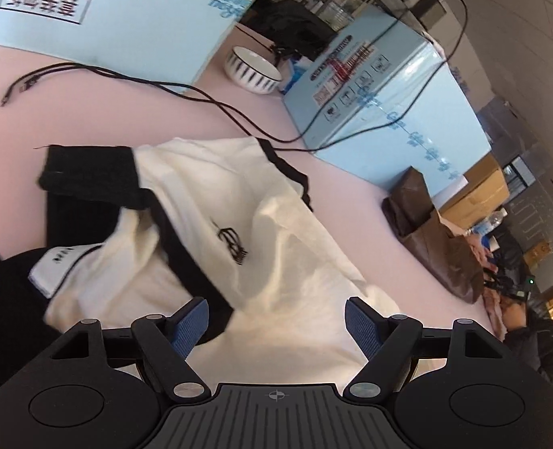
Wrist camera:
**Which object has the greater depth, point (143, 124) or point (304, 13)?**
Point (304, 13).

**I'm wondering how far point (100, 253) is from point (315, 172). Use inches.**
Approx. 14.8 inches.

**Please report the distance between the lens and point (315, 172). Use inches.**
Approx. 18.9 inches.

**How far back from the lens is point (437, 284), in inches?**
Approx. 22.0 inches.

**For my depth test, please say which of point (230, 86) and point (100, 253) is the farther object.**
Point (230, 86).

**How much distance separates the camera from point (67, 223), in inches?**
Approx. 6.5 inches.

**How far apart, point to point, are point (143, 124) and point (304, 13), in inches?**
Approx. 62.8 inches.

